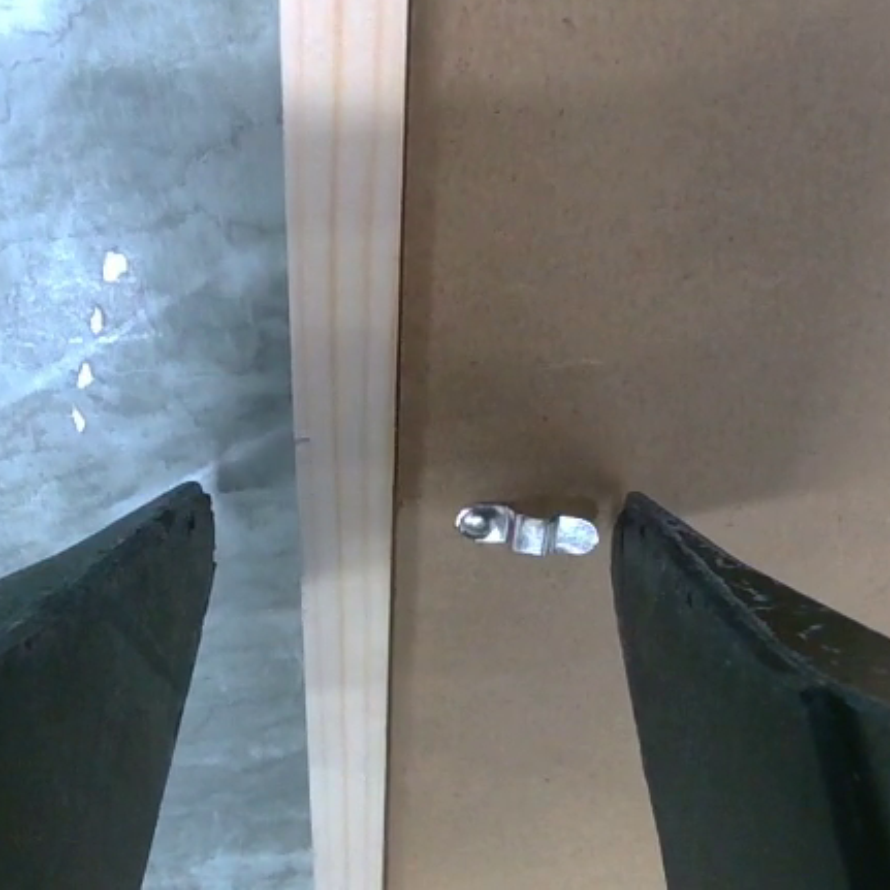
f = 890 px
> What forward distance along the tool axis separates the fingertips from the wood strip? Reply in plain English.
The wood strip: 2.9 cm.
> Tell me how far the end effector's fingertips are from the small metal clip. Reply in plain English.
1.4 cm away.
